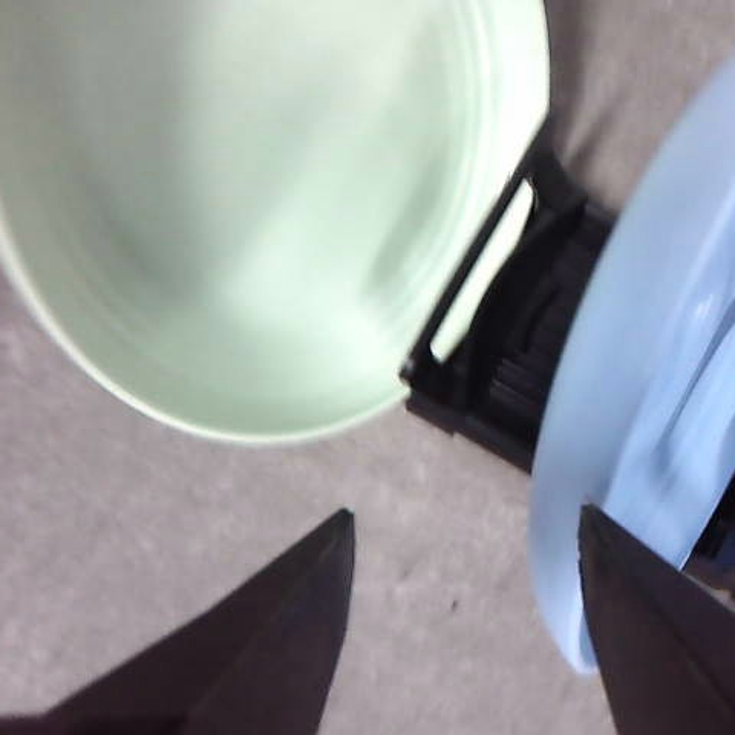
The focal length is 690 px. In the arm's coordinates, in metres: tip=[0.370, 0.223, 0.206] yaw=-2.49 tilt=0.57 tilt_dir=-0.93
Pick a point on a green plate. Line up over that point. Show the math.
Green plate: pixel (241, 201)
Where the gripper would land: (462, 516)
Gap right in the picture: about -0.071 m
Gap up in the picture: about 0.097 m
Picture right, in the arm's axes = (cos(yaw), sin(yaw)) = (cos(-2.49), sin(-2.49)) = (-0.795, -0.606)
Picture up, in the arm's axes = (-sin(yaw), cos(yaw)) = (0.606, -0.795)
Move = gap right * picture right + gap up * picture up = -0.071 * (-0.795, -0.606) + 0.097 * (0.606, -0.795) = (0.115, -0.034) m
Goal = tip + move = (0.370, 0.223) + (0.115, -0.034) = (0.485, 0.189) m
Distance to move = sqrt(0.115^2 + (-0.034)^2) = 0.120 m
Lined up already (within 0.02 m)? 0.120 >= 0.02, so no
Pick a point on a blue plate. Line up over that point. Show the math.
Blue plate: pixel (729, 307)
Where the gripper would land: (462, 516)
Gap right in the picture: about 0.091 m
Gap up in the picture: about 0.073 m
Picture right, in the arm's axes = (cos(yaw), sin(yaw)) = (cos(-2.49), sin(-2.49)) = (-0.795, -0.606)
Picture up, in the arm's axes = (-sin(yaw), cos(yaw)) = (0.606, -0.795)
Move = gap right * picture right + gap up * picture up = 0.091 * (-0.795, -0.606) + 0.073 * (0.606, -0.795) = (-0.028, -0.113) m
Goal = tip + move = (0.370, 0.223) + (-0.028, -0.113) = (0.342, 0.110) m
Distance to move = sqrt((-0.028)^2 + (-0.113)^2) = 0.116 m
Lined up already (within 0.02 m)? 0.116 >= 0.02, so no
